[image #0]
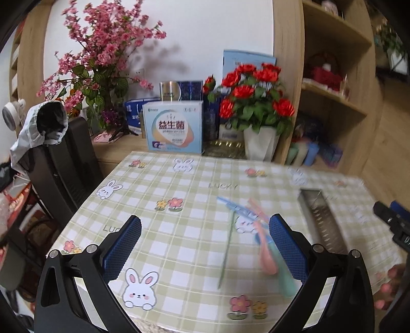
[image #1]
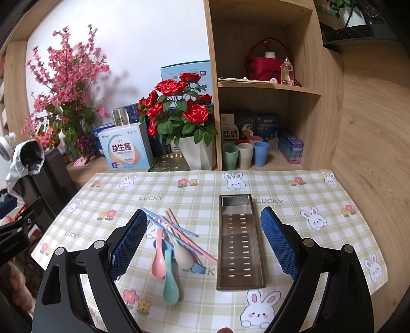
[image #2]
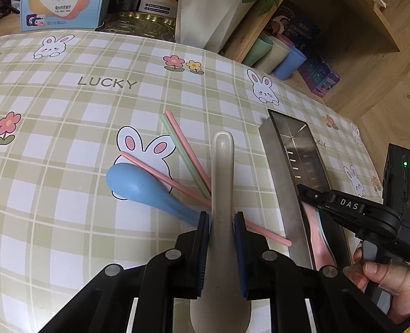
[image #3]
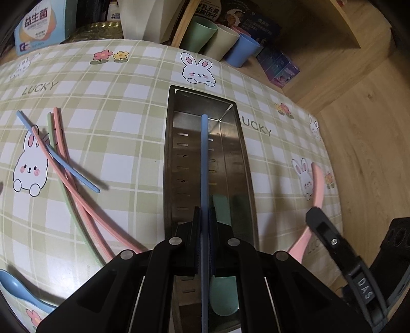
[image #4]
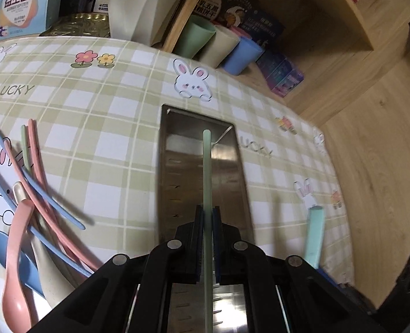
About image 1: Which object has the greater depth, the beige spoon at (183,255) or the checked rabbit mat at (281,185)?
Comparing how far the beige spoon at (183,255) and the checked rabbit mat at (281,185) are from the camera, the farther is the checked rabbit mat.
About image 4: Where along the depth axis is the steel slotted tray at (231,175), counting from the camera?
The estimated depth of the steel slotted tray at (231,175) from the camera is 0.203m.
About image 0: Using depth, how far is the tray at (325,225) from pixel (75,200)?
From the tray at (325,225) to pixel (75,200) it is 0.988m.
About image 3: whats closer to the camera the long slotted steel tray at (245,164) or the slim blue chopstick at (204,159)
Of the long slotted steel tray at (245,164) and the slim blue chopstick at (204,159), the camera is closer to the slim blue chopstick.
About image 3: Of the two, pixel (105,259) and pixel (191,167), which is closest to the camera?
Between pixel (105,259) and pixel (191,167), the lens is nearest to pixel (105,259).
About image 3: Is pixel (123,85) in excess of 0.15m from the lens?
Yes
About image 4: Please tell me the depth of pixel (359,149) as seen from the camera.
The camera is separated from pixel (359,149) by 0.381m.
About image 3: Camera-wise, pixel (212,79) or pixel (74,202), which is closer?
Comparing pixel (212,79) and pixel (74,202), the smaller distance from the camera belongs to pixel (74,202).
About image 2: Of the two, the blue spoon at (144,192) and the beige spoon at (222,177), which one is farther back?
Comparing the beige spoon at (222,177) and the blue spoon at (144,192), the more distant object is the blue spoon.
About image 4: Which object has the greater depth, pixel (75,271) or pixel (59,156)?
Measured from the camera, the farther of pixel (75,271) and pixel (59,156) is pixel (59,156).
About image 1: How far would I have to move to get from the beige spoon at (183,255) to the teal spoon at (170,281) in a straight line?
The estimated distance from the teal spoon at (170,281) to the beige spoon at (183,255) is 0.072m.
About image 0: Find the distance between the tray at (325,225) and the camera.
The estimated depth of the tray at (325,225) from the camera is 0.348m.
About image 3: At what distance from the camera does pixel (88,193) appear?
From where the picture was taken, pixel (88,193) is about 0.130m away.
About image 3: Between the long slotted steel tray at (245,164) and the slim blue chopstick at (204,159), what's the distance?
The 3D distance between the long slotted steel tray at (245,164) and the slim blue chopstick at (204,159) comes to 0.067m.
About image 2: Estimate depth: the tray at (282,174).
Looking through the camera, the tray at (282,174) is about 0.255m away.
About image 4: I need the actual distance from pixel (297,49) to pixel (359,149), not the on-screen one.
Pixel (297,49) and pixel (359,149) are 0.401m apart.
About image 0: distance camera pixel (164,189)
The distance between the lens and pixel (164,189) is 0.487m.
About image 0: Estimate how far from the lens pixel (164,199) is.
The camera depth at pixel (164,199) is 0.450m.
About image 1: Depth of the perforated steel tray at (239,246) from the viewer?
The perforated steel tray at (239,246) lies at roughly 0.356m from the camera.
